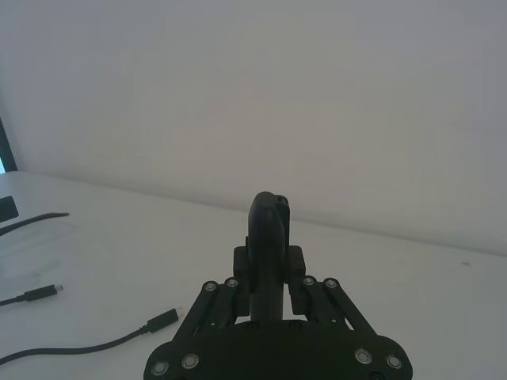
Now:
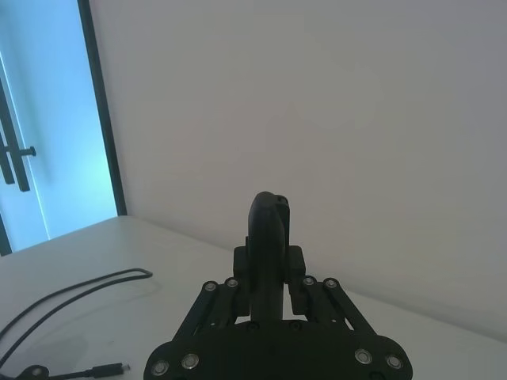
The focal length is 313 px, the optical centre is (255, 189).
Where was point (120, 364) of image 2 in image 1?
[52, 286]
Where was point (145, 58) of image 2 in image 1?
out of view
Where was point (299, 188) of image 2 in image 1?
[202, 128]
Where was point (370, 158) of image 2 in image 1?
[260, 100]
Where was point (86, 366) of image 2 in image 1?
[15, 295]
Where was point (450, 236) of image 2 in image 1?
[319, 159]
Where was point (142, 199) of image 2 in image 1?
[35, 151]
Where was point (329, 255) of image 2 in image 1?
[231, 185]
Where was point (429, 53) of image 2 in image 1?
[301, 11]
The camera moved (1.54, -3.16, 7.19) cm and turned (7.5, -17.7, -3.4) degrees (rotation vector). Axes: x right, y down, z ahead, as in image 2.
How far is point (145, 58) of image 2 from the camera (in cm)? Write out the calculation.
Same point in image 1: out of view, so can't triangulate
Estimated depth ≈ 61.1 cm
